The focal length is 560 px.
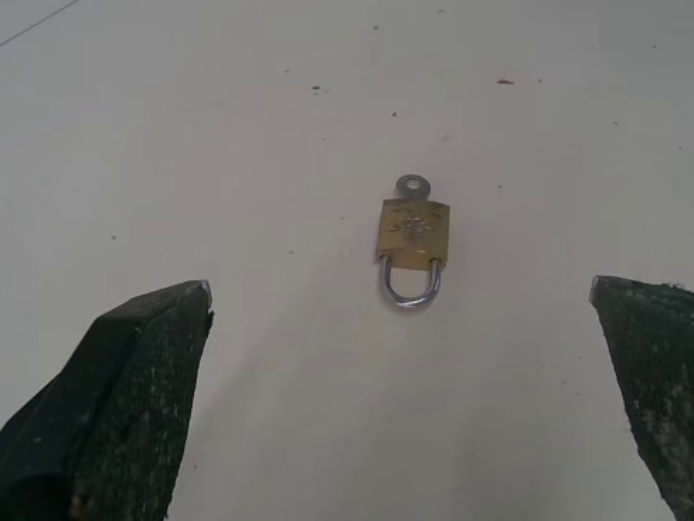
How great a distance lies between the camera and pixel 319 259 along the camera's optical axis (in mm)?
187

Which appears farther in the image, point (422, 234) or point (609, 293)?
point (422, 234)

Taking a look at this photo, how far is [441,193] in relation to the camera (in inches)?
7.81

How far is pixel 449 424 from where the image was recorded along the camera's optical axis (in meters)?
0.14

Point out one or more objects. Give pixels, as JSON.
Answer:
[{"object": "small silvery ring", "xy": [410, 189]}]

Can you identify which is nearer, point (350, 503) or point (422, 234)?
point (350, 503)

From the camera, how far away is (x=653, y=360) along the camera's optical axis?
3.26 inches

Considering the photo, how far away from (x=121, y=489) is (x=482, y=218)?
15.0 cm

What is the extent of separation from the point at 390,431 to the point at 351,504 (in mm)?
22

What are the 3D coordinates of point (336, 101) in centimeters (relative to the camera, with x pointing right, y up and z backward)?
(-0.4, 6.6, -22.9)

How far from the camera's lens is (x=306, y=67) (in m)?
0.24

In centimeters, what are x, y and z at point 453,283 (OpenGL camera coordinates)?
(3.4, -0.7, -17.5)

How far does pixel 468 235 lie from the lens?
0.19 meters

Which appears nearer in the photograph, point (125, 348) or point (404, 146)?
point (125, 348)

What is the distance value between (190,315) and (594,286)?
73 millimetres

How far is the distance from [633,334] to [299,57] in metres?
0.20

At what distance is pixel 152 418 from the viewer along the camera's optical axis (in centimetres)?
7.5

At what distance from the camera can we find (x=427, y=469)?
0.442ft
